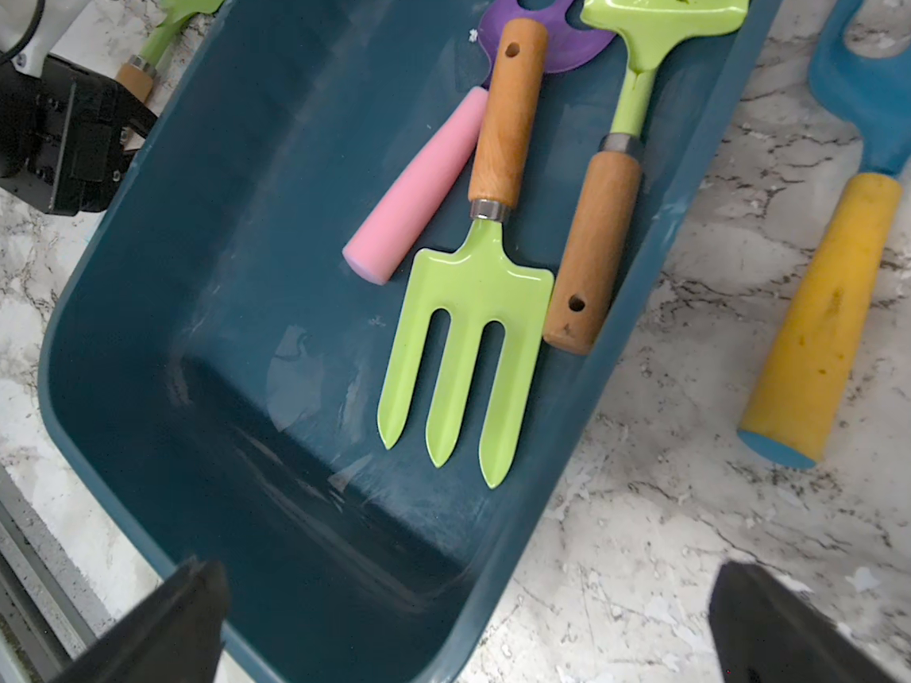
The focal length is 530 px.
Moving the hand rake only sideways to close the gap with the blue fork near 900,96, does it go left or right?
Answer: right
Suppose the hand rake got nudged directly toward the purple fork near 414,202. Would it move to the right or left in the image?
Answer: left
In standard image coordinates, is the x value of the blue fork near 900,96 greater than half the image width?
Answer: yes
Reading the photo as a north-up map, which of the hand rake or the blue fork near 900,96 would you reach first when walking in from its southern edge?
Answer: the hand rake
